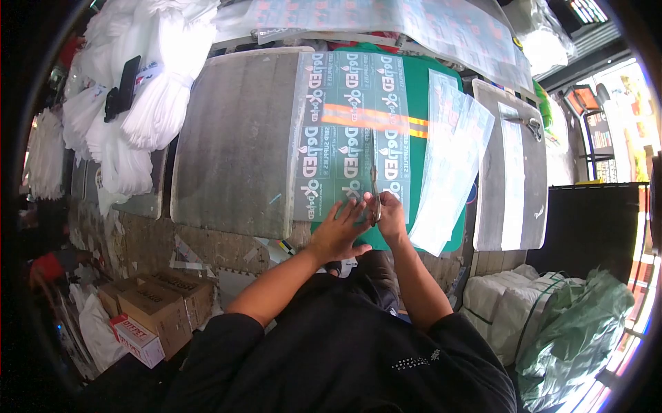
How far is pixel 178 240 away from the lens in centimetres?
128.5

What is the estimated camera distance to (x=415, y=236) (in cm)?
51.6

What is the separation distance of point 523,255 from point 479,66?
208.3cm

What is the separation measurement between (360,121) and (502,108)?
517 mm

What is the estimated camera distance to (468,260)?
1367 mm

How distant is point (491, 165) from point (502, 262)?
1.588 meters

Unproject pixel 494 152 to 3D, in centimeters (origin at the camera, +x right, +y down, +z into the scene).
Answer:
(46.4, -16.1, 52.0)

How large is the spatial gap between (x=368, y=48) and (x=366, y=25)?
0.078 meters

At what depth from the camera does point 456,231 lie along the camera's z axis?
52.1 cm

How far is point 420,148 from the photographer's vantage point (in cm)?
50.7

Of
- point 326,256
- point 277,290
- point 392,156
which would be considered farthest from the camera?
point 392,156

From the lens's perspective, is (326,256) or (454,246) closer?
(326,256)

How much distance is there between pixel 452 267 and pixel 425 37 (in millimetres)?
1438

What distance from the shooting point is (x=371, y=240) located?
0.516 m

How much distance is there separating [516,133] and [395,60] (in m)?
0.479

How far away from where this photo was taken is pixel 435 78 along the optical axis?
505 mm

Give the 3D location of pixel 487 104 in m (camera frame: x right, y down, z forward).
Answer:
(0.470, -0.327, 0.516)

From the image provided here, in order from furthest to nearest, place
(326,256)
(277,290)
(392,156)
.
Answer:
(392,156) → (326,256) → (277,290)

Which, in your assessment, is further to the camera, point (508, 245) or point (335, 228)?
point (508, 245)

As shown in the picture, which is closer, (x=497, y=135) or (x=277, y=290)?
(x=277, y=290)

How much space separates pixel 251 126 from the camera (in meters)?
0.484

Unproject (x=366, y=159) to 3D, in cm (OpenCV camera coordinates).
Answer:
(5.4, -10.7, 49.9)

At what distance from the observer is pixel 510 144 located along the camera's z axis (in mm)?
521
